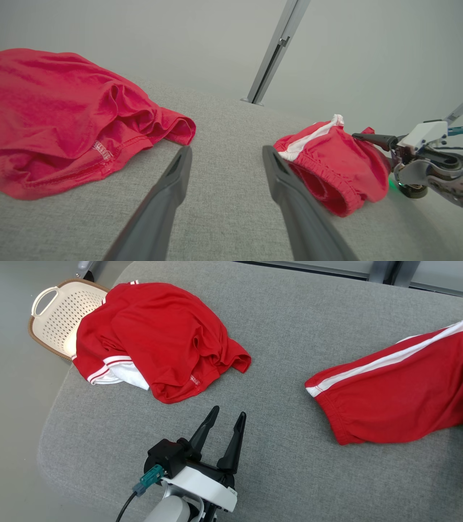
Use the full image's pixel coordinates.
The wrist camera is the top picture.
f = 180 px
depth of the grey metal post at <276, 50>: 25.6 inches
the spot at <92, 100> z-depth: 7.7 inches
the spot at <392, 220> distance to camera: 9.3 inches
